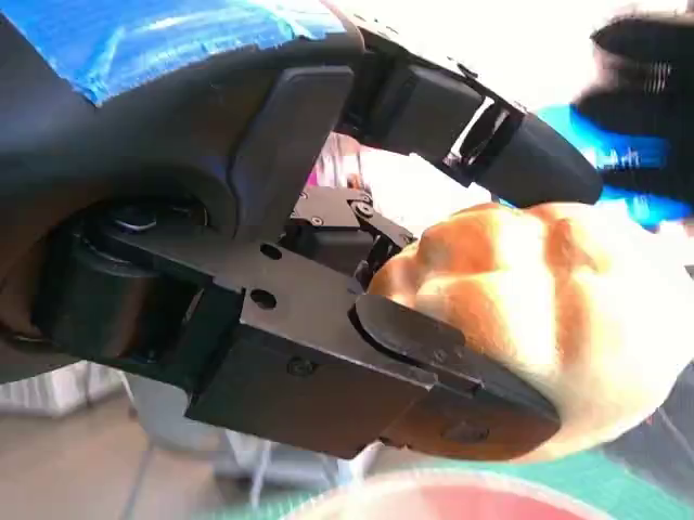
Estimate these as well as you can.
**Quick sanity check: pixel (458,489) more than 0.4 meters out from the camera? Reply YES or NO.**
NO

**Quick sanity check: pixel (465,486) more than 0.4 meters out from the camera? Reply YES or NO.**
NO

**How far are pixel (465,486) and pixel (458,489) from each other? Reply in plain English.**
The real-world distance between pixel (465,486) and pixel (458,489) is approximately 0.4 centimeters.

